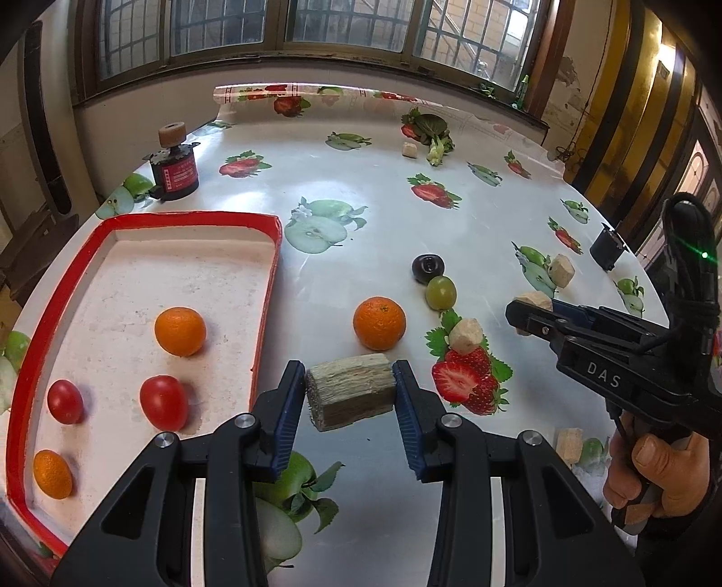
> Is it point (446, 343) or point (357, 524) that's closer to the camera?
point (357, 524)
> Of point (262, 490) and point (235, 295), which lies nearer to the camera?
point (262, 490)
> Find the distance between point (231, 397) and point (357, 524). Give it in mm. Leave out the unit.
109
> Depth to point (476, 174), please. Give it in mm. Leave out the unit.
435
